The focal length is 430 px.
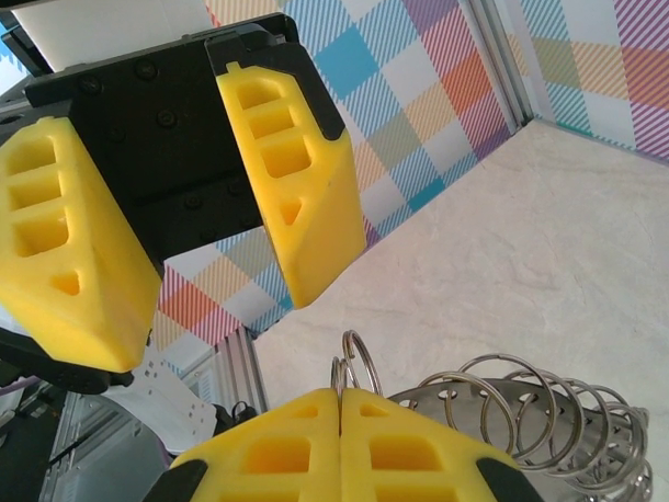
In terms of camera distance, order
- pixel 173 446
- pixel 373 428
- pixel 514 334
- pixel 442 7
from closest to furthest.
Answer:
pixel 373 428 < pixel 173 446 < pixel 514 334 < pixel 442 7

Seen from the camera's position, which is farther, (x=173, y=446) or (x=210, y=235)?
(x=173, y=446)

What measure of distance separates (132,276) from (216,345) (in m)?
0.864

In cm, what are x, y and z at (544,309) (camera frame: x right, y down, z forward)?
(27.8, 7.8, 57.0)

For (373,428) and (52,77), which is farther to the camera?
(52,77)

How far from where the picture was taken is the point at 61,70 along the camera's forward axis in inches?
5.19

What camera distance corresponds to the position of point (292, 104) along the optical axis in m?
0.104

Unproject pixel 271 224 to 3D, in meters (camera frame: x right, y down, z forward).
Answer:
(-0.013, -0.006, 0.088)

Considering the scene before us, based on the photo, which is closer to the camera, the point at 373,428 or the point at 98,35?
the point at 373,428

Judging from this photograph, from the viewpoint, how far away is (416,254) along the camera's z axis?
0.769m

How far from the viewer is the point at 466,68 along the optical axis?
80.1 centimetres

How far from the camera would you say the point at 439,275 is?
709 millimetres

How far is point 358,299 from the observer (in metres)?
0.780

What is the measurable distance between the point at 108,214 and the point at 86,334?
0.131 feet

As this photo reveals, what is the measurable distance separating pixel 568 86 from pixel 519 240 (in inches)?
11.00

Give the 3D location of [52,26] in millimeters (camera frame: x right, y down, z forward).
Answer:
(-82, -65, 124)

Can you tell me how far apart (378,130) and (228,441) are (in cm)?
78.4

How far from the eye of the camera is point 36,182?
0.314 ft

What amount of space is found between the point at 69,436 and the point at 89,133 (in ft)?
3.812

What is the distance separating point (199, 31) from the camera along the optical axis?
14.0 cm

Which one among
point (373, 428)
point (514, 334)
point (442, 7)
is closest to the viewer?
point (373, 428)

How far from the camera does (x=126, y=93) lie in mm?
125

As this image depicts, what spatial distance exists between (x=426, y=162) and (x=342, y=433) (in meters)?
0.849
